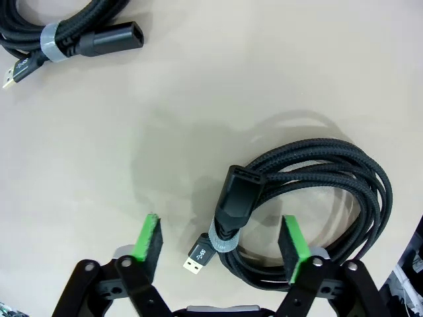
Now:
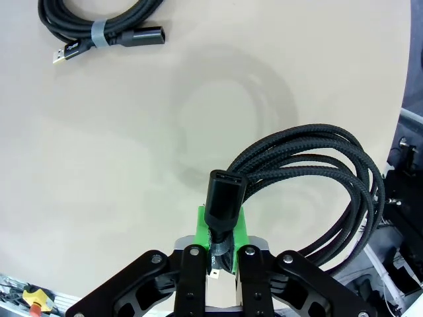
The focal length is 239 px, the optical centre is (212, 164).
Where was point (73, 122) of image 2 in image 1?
[40, 159]
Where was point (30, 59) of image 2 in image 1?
out of view
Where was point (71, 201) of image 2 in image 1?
[55, 247]
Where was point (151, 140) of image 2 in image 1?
[136, 182]
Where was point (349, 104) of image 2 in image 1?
[398, 120]
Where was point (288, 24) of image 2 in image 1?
[320, 10]
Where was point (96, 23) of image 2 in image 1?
[47, 28]
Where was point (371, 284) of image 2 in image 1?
[390, 288]
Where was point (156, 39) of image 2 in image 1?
[128, 41]
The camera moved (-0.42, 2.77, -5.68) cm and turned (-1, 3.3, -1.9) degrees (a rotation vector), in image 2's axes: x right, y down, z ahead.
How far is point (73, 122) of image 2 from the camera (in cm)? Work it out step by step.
Match in image 1: (40, 159)
Lens distortion: too large to triangulate
Depth ~ 18.9 cm
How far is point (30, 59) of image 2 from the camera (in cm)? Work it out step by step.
Match in image 1: out of view, so can't triangulate
Depth ~ 15.9 cm
